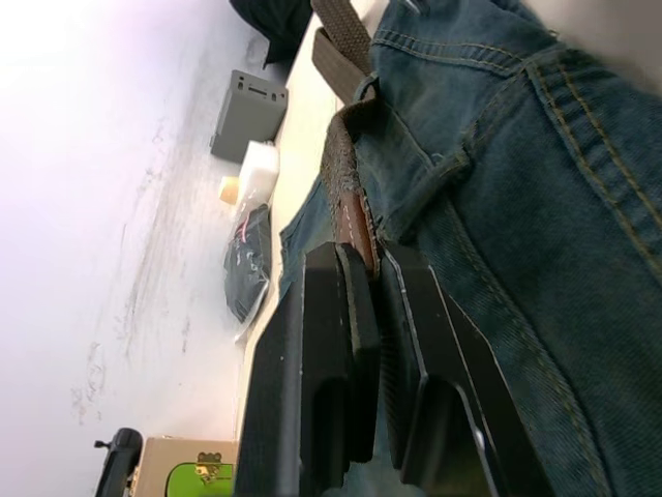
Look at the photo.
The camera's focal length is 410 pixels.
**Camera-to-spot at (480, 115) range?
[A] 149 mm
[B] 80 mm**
A

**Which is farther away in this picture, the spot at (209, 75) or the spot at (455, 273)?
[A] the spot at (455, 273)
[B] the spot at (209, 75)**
B

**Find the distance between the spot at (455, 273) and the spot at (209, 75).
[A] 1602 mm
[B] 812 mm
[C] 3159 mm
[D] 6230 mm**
B

